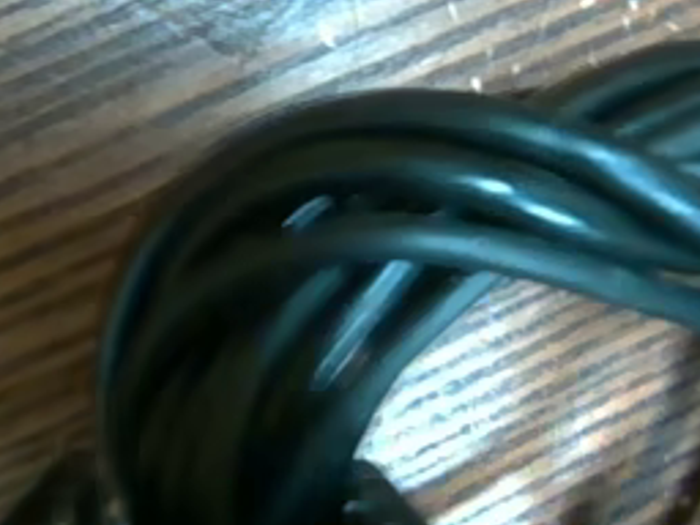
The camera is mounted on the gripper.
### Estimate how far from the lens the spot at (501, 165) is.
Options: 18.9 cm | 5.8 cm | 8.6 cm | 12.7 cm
8.6 cm

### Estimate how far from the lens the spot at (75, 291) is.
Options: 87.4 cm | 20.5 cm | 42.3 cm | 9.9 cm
9.9 cm

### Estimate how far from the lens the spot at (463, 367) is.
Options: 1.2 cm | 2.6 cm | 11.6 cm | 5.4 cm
11.6 cm

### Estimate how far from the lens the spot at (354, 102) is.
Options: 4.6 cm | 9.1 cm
9.1 cm

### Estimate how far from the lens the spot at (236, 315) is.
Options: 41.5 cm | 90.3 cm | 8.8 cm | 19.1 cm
8.8 cm

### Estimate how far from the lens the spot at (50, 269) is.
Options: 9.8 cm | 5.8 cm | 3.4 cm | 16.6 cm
9.8 cm

